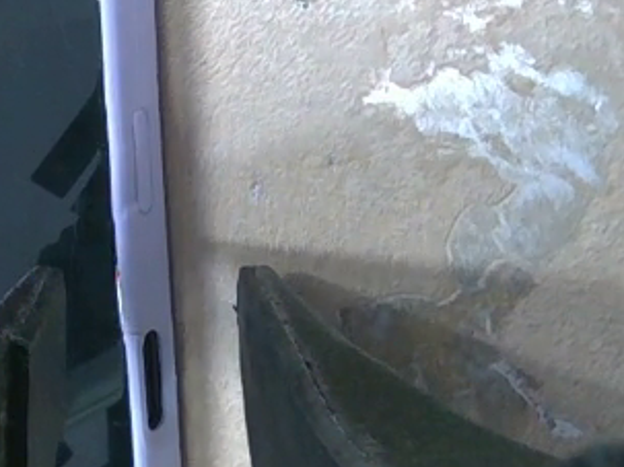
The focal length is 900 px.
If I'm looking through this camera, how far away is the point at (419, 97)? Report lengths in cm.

About 13.0 centimeters.

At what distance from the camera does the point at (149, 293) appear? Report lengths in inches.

About 6.2 inches.

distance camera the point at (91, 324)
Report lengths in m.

About 0.162 meters.

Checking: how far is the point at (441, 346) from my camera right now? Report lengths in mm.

About 139 millimeters.

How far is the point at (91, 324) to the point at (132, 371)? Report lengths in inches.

About 0.5 inches.

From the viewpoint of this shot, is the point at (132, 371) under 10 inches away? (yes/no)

Yes.

